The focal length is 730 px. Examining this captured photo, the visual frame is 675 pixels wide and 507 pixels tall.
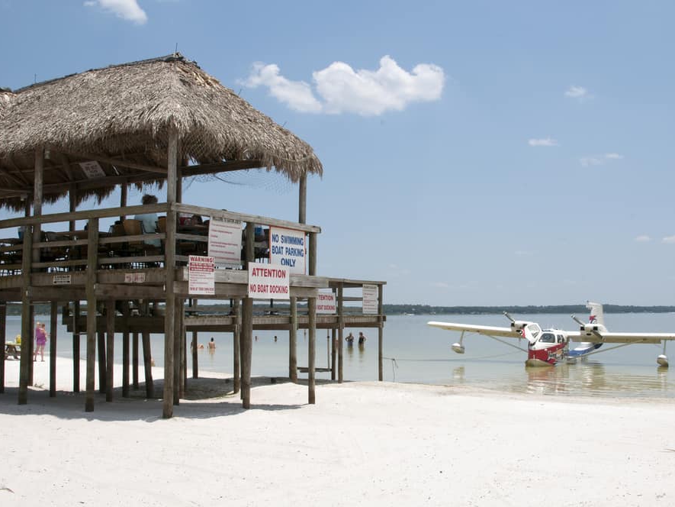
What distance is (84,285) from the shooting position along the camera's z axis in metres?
12.1

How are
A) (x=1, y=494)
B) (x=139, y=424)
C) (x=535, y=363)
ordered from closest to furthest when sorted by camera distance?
(x=1, y=494)
(x=139, y=424)
(x=535, y=363)

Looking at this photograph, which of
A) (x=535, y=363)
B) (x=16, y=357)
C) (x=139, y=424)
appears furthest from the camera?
(x=535, y=363)

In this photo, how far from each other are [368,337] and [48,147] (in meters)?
67.7

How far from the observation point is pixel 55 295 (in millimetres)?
12385

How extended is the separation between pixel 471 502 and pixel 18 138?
31.4 feet

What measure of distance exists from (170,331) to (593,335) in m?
32.2

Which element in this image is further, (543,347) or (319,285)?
(543,347)

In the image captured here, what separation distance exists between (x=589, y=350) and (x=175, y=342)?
31.6 meters

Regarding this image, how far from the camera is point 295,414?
1142 centimetres

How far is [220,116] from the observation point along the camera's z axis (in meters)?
11.8

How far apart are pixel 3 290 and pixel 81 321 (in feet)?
6.88

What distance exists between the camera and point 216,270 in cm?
1112

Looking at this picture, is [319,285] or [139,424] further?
[319,285]

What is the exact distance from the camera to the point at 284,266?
40.1 ft

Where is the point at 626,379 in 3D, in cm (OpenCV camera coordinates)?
(1160, 504, 2915)

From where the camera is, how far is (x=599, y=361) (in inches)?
1668

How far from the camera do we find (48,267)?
12002 millimetres

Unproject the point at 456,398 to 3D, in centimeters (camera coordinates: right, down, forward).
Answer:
(233, 283, 1429)

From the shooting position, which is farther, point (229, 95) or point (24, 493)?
point (229, 95)

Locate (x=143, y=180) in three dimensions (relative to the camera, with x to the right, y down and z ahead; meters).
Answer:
(-4.26, -1.60, 16.14)

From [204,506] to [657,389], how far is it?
2115cm

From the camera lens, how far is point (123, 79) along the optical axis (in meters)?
12.6
